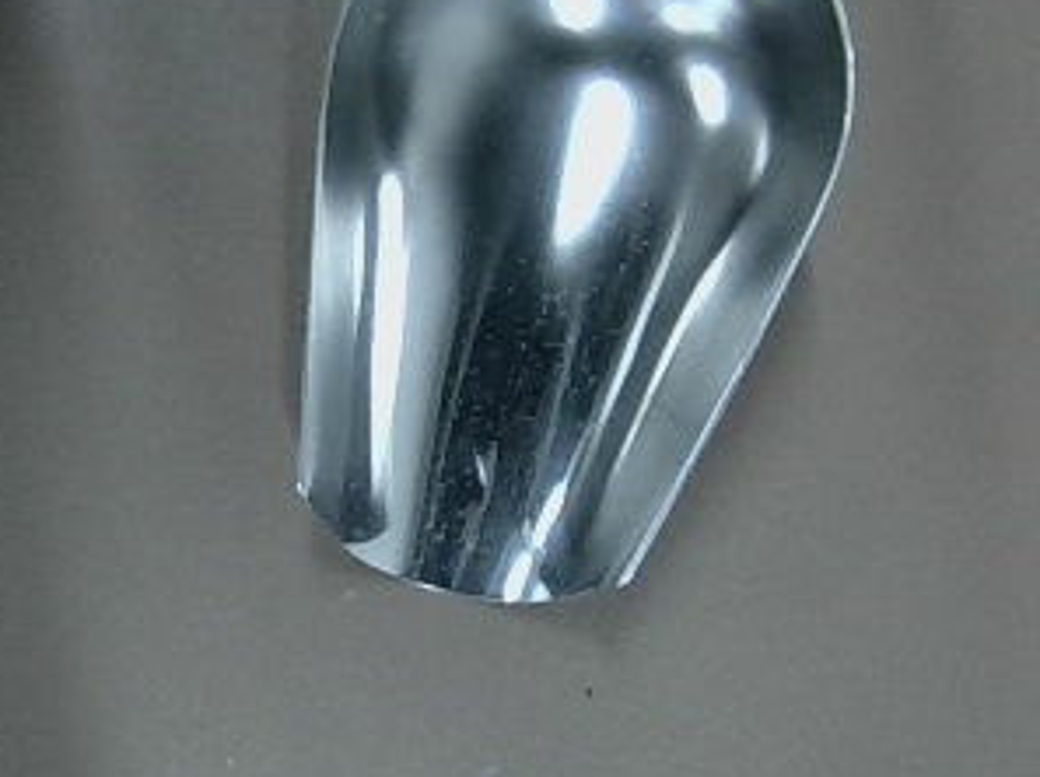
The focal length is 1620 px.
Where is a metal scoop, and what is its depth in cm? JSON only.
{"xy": [586, 78], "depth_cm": 30.6}
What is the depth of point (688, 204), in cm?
30.9
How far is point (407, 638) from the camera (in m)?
0.343
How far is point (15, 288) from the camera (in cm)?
33.8
